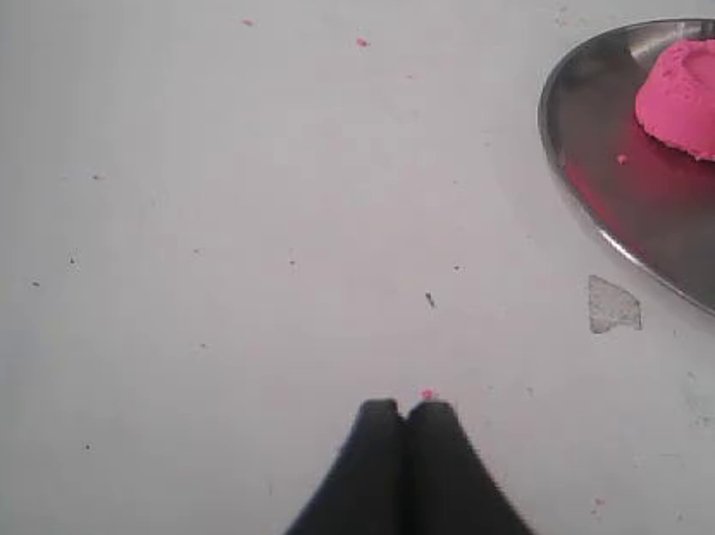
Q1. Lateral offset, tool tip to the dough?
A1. Right by 0.146 metres.

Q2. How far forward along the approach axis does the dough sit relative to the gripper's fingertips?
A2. 0.295 metres.

